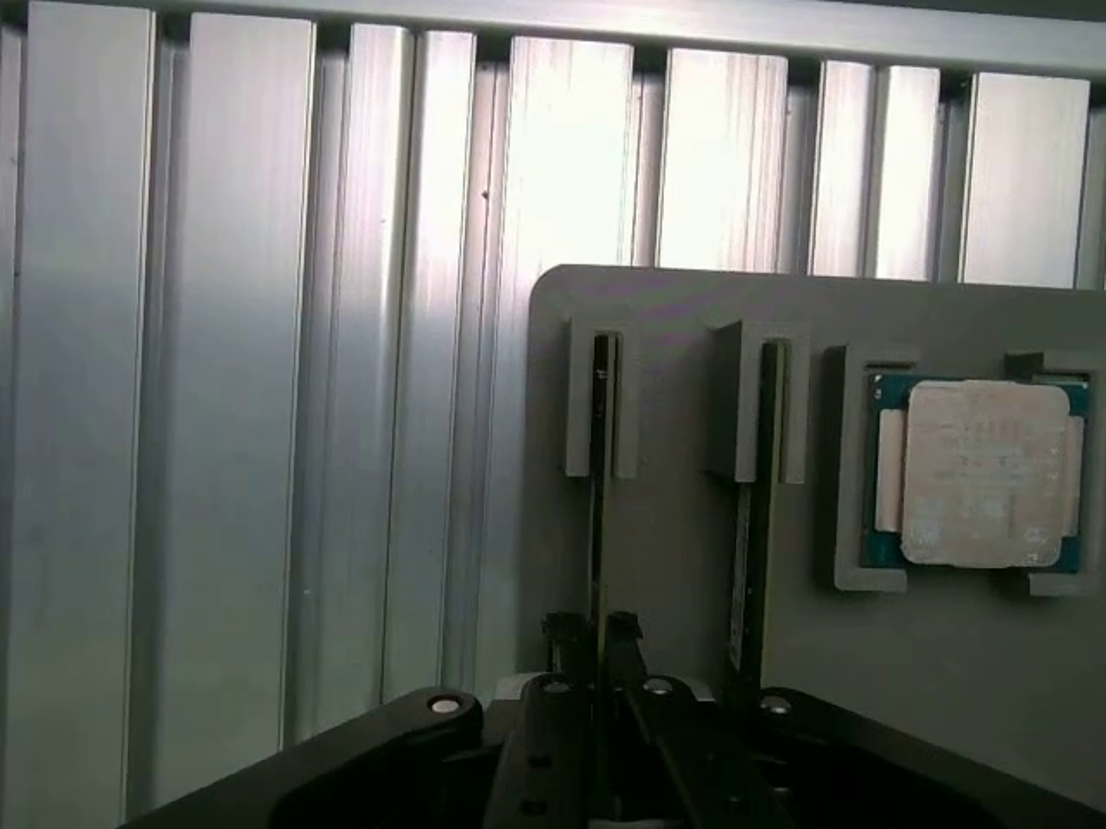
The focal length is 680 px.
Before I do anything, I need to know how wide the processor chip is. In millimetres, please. Approx. 38 millimeters.
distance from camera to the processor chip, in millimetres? Approx. 156 millimeters.
